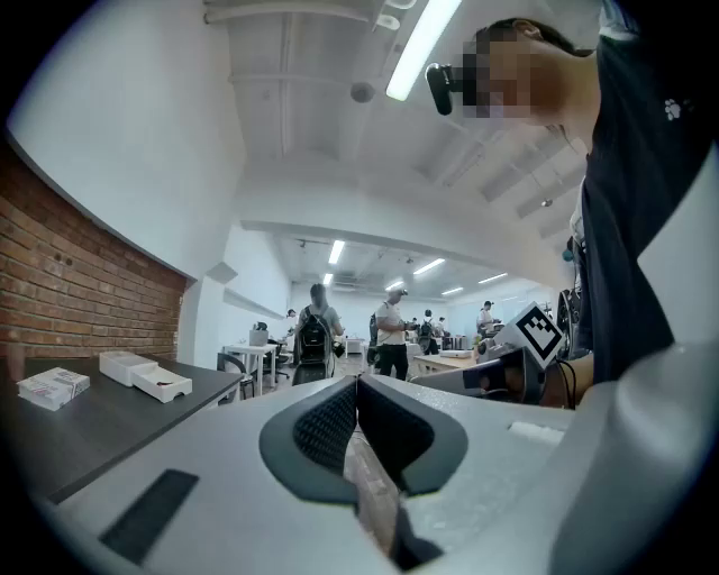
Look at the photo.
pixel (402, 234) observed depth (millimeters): 2071
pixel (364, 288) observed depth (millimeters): 5864
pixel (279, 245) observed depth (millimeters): 4040
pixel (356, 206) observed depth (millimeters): 1980
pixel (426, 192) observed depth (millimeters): 2371
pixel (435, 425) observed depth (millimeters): 52
